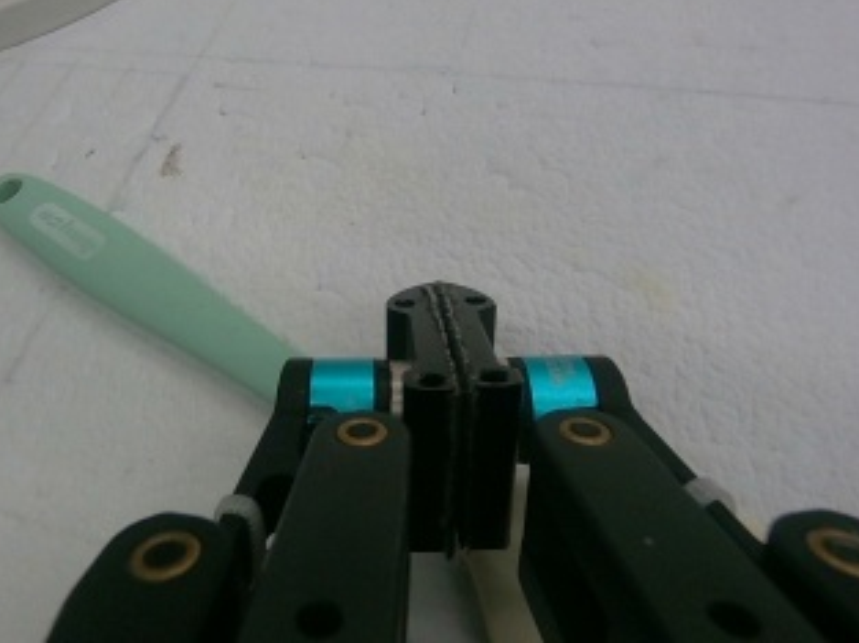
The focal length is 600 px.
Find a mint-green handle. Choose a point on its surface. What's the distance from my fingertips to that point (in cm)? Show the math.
Where the fingertips would meet: at (420, 347), depth ~ 11.2 cm
Mint-green handle: at (141, 289), depth ~ 13.1 cm
Ahead = object depth - fingertip depth = 13.1 - 11.2 = 1.9 cm
Right of the fingertips ~ -6.0 cm
Down from the fingertips ~ -1.1 cm
Total distance = sqrt(ahead**2 + right**2 + down**2) = sqrt(1.9**2 + (-6.0)**2 + (-1.1)**2) = 6.4 cm
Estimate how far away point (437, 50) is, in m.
0.162
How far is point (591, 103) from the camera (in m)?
0.144
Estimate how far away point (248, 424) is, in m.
0.116
